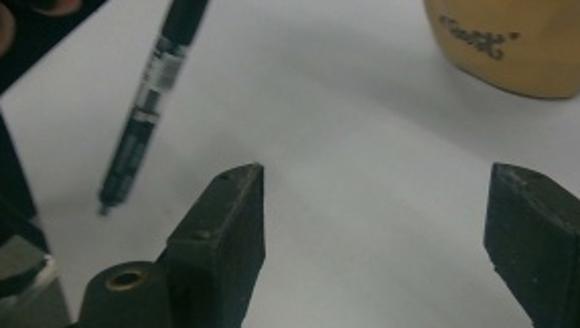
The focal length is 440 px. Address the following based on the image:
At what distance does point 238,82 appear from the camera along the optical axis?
0.28 meters

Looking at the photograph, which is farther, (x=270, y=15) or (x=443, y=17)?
(x=270, y=15)

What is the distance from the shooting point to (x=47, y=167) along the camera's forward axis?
0.34m

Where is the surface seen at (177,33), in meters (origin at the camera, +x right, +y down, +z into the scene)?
(-0.037, -0.044, 0.154)

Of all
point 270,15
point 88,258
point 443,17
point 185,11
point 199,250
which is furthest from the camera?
point 270,15

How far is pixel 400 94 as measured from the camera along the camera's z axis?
0.21m

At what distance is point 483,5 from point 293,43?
0.483 feet

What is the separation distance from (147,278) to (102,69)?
35.5 centimetres

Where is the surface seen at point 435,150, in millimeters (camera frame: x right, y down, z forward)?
(63, -6, 185)

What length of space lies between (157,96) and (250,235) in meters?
0.09

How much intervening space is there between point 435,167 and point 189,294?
135 millimetres

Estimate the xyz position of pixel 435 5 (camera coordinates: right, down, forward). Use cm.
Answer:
(6.0, -6.6, 17.6)

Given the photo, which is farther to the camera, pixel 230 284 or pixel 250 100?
pixel 250 100

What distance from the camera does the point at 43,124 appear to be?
15.06 inches

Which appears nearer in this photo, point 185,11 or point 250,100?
point 185,11

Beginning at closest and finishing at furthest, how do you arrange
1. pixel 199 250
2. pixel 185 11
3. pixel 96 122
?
pixel 199 250 → pixel 185 11 → pixel 96 122

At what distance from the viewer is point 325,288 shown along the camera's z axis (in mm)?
177

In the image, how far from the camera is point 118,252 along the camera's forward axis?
0.25 meters

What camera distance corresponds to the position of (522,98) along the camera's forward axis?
17.7 centimetres

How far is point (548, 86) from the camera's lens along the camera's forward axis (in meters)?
0.16

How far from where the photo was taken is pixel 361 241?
17.9cm

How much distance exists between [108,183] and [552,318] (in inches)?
6.53

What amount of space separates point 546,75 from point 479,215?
2.31 inches
